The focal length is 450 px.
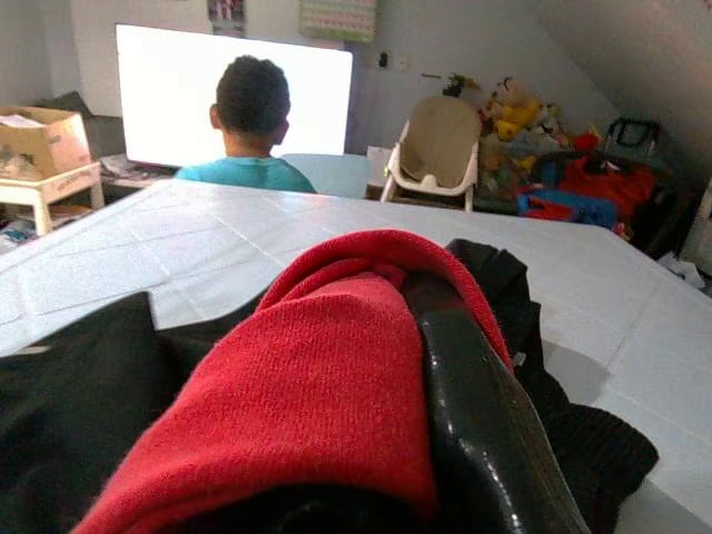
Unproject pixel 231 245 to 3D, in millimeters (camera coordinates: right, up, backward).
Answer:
(-134, 17, -489)

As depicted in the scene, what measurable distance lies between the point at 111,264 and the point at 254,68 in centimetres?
67.3

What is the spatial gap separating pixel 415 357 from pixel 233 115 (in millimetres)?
980

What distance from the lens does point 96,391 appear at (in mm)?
193

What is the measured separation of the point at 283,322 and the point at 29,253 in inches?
17.72

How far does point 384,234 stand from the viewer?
91mm

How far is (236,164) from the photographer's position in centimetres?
91.4

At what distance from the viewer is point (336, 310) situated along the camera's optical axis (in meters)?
0.062

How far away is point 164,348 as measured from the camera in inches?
8.89

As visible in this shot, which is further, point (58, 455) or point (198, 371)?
point (58, 455)

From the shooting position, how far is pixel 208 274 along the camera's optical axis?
1.349ft

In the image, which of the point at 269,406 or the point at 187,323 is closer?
the point at 269,406

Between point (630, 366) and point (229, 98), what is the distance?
871 mm

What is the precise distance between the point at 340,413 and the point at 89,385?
7.38 inches

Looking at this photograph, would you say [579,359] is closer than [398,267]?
No

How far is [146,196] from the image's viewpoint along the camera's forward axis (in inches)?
24.89

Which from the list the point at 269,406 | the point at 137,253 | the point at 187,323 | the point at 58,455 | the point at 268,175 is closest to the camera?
the point at 269,406

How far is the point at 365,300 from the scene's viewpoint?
0.217ft

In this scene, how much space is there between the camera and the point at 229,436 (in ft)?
0.175

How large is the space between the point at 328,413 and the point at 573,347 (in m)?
0.371

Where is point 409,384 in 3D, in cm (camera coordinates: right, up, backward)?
(0.7, -1.6, -6.0)

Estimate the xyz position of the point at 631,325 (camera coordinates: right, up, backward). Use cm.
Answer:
(26.1, -6.1, -42.7)

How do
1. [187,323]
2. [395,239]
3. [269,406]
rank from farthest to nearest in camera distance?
[187,323]
[395,239]
[269,406]
